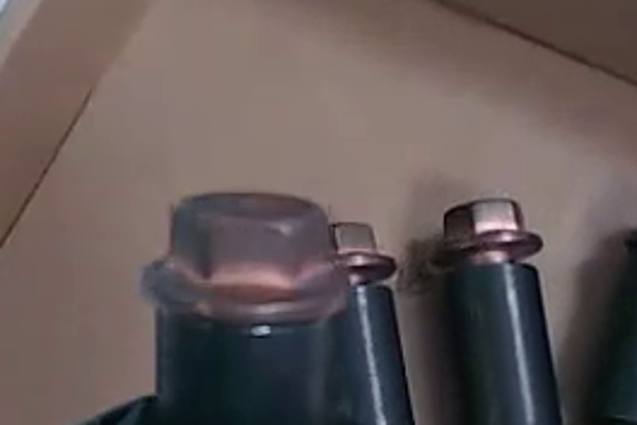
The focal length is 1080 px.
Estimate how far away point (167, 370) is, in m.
0.12
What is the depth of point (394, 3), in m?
0.25
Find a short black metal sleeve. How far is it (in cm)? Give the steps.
Position in the image: (500, 334)
Edges: (459, 367), (550, 351)
Size in pixels = √((550 - 459)² + (367 - 351)²) = 92 px
True size ≈ 1.8 cm
Distance = focal length × true size / size in pixels = 1080 × 1.8 / 92 = 21.1 cm
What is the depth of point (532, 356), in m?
0.21
